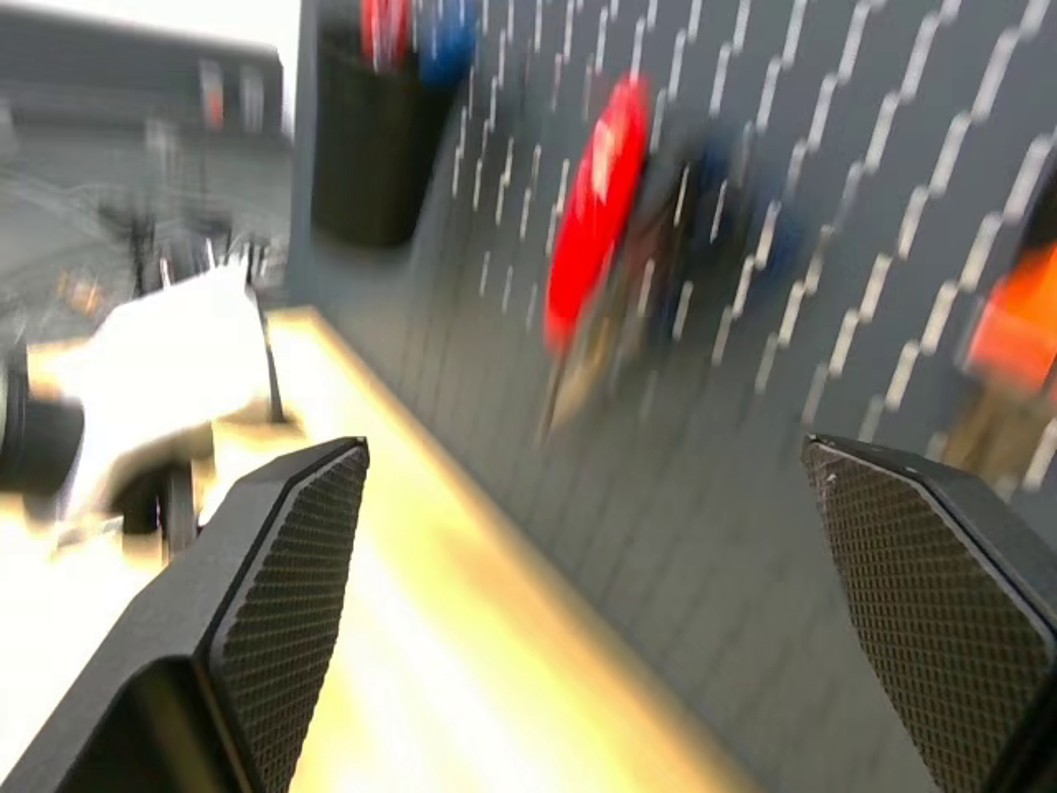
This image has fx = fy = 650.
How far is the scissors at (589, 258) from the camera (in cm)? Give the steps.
Physical size ≈ 2.5 cm
Edges: (556, 248), (609, 265)
Size in the image = √((609 − 556)² + (265 − 248)²) = 56 px
Distance = focal length × physical size / size in the image = 650 × 2.5 / 56 = 29.0 cm
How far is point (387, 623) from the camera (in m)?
0.374
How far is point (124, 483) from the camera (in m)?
0.220
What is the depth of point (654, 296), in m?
0.281
